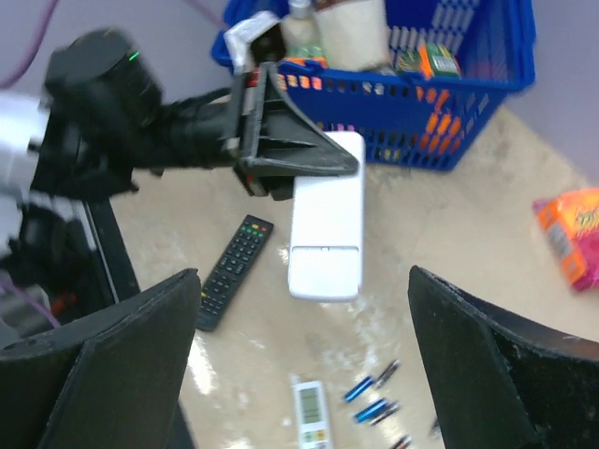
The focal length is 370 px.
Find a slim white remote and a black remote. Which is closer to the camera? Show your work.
Slim white remote: at (311, 411), depth: about 43.4 cm
Black remote: at (234, 266), depth: about 52.5 cm
Comparison: 43.4 < 52.5
Closer to the camera: slim white remote
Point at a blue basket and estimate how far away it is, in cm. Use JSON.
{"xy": [416, 122], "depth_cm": 50.4}
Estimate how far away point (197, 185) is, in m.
0.619
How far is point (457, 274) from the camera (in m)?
0.526
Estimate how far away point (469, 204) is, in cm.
57.8
